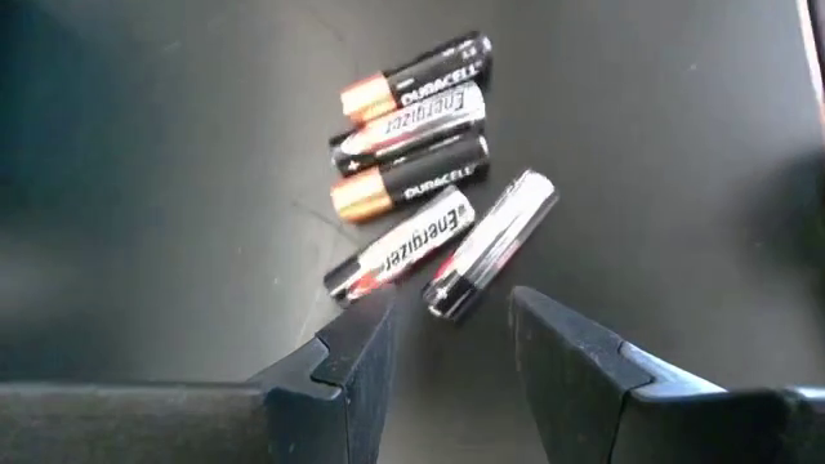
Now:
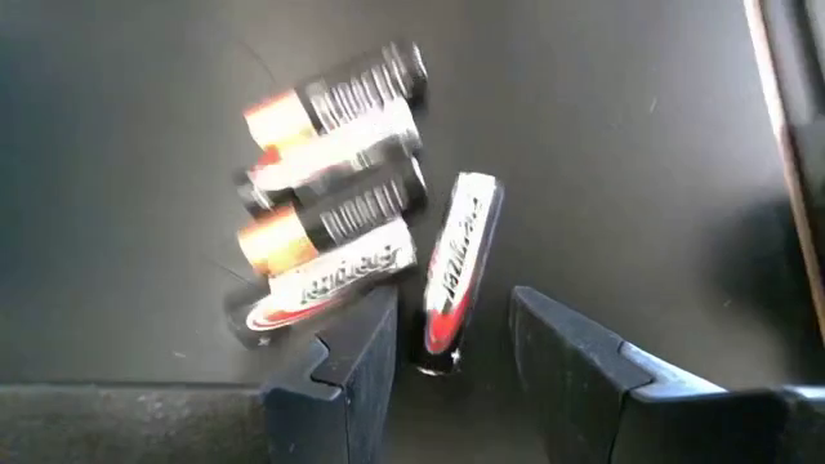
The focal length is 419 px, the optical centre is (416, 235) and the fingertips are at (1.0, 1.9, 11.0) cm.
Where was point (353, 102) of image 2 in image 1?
[431, 86]
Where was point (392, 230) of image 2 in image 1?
[456, 199]
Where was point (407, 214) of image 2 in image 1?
[472, 179]
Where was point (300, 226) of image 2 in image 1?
[382, 184]
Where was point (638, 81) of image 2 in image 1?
[682, 60]
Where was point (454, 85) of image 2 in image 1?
[517, 72]
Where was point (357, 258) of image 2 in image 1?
[428, 225]
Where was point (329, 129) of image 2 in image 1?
[408, 107]
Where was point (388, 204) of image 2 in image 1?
[456, 170]
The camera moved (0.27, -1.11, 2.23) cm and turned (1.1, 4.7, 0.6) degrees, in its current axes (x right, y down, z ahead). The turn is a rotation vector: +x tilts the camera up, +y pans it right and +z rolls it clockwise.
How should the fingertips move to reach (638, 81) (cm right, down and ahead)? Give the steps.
Match in image 1: (682, 60)
Lens distortion: small
Corrected for the turn = (682, 60) rotated by (-1.1, -4.7, -0.6) degrees = (633, 75)
Disparity in y = 75 - 81 = -6 px, too small to triangulate
Estimated depth ≈ 12.6 cm
Right of the camera = (x - centre x) * depth / focal length = (638 - 416) * 12.6 / 419 = 6.7 cm
Down from the camera = (y - centre y) * depth / focal length = (81 - 235) * 12.6 / 419 = -4.6 cm
Offset = (right, down, depth) - fingertips = (6.7, -4.6, 12.6) - (1.0, 1.9, 11.0) = (5.7, -6.5, 1.6) cm
Would closing now pinch that exact spot? no
